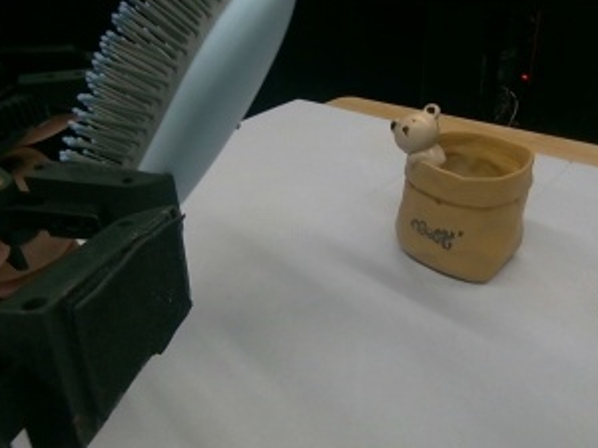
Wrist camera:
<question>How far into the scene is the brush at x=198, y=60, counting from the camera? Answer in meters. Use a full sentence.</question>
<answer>The range from the camera to the brush at x=198, y=60 is 0.121 meters.</answer>
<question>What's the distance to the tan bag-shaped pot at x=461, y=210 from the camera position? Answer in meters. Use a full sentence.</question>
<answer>The distance between the lens and the tan bag-shaped pot at x=461, y=210 is 0.252 meters.</answer>
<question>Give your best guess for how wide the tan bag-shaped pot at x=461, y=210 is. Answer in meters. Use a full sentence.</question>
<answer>A gripper closing on the tan bag-shaped pot at x=461, y=210 needs an opening of about 0.075 meters.</answer>
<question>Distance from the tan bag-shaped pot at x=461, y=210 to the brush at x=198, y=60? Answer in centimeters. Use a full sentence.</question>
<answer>The estimated distance from the tan bag-shaped pot at x=461, y=210 to the brush at x=198, y=60 is 17.3 centimeters.</answer>
